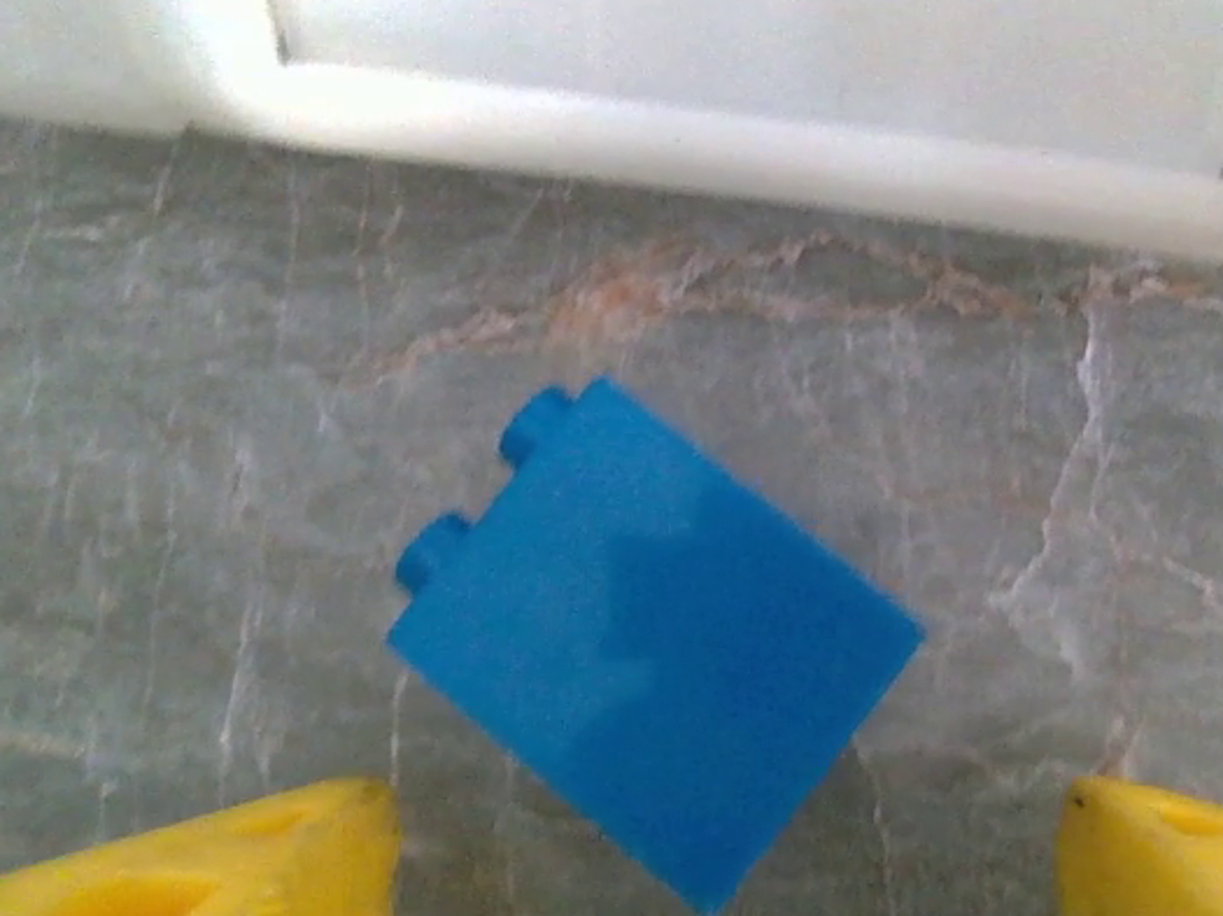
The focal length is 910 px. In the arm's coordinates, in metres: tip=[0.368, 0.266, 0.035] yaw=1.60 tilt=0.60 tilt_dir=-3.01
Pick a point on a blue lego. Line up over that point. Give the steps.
Blue lego: at (641, 628)
Spot straight below the gripper: (730, 822)
Offset right in the picture ≈ -0.006 m
Offset up in the picture ≈ 0.019 m
Picture right, in the arm's axes = (cos(yaw), sin(yaw)) = (cos(1.60), sin(1.60)) = (-0.029, 1.000)
Picture up, in the arm's axes = (-sin(yaw), cos(yaw)) = (-1.000, -0.029)
Move = offset right * picture right + offset up * picture up = -0.006 * (-0.029, 1.000) + 0.019 * (-1.000, -0.029) = (-0.019, -0.007) m
New position = tip + move = (0.368, 0.266) + (-0.019, -0.007) = (0.349, 0.259) m
Distance to move = sqrt((-0.019)^2 + (-0.007)^2) = 0.02025 m
Lined up already (within 0.02 m)? 0.02025 >= 0.02, so no
